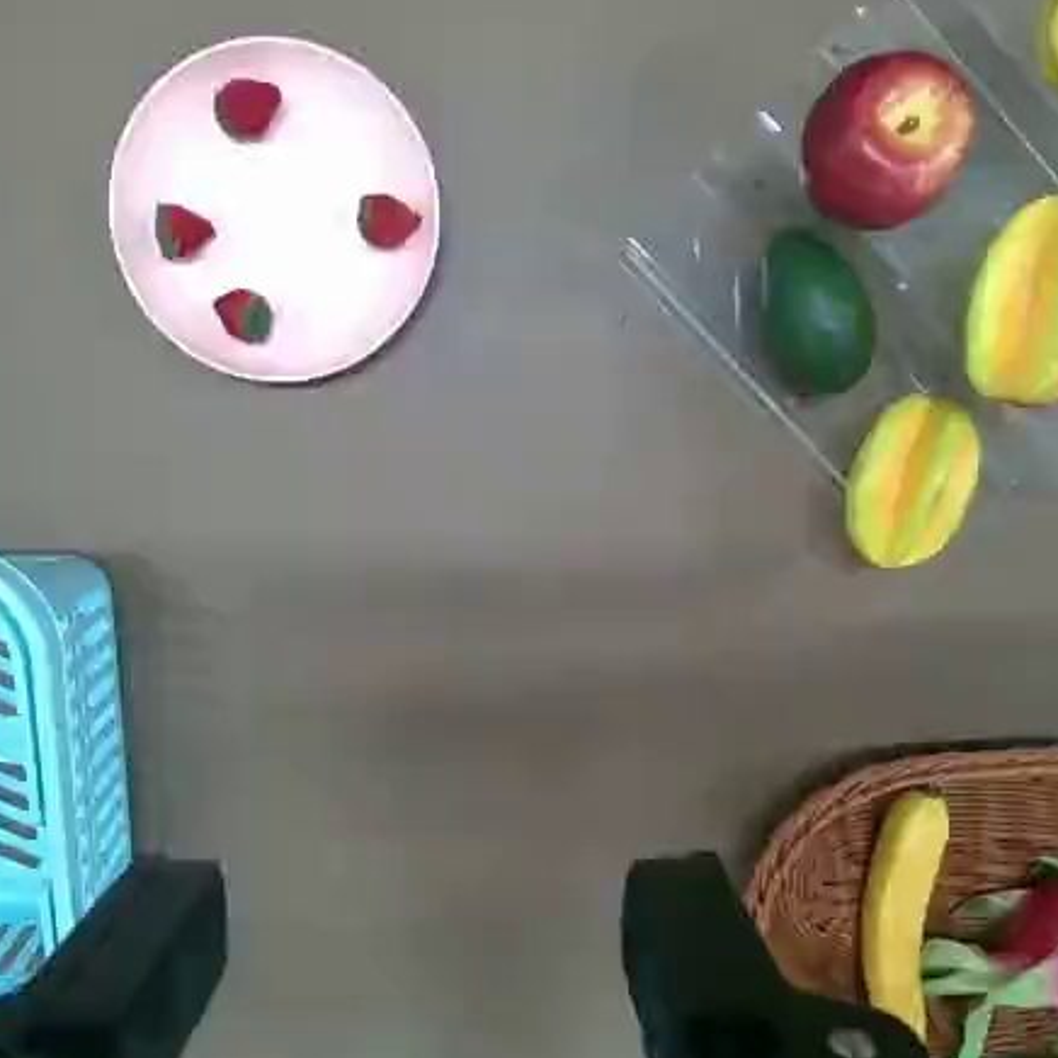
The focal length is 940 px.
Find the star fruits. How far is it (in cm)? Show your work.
Pixel: (911, 481)
Edge pixels: (874, 566), (947, 402)
Size in pixels = √((947 - 874)² + (566 - 402)²) = 180 px
Physical size ≈ 10.4 cm
Depth = focal length · physical size / size in pixels = 940 · 10.4 / 180 = 54.3 cm
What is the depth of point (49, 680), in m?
0.46
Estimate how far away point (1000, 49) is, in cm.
57.8
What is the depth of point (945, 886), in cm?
67.5
